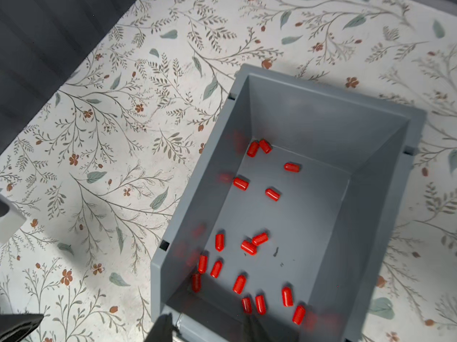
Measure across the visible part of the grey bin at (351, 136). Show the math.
Actual size ≈ 15.2 cm
Edge pixels: (180, 200), (382, 259)
Size in pixels = sqrt((382 - 180)^2 + (259 - 200)^2) = 210 px
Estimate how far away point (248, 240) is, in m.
0.295
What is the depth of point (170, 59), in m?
0.399
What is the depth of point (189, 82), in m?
0.380
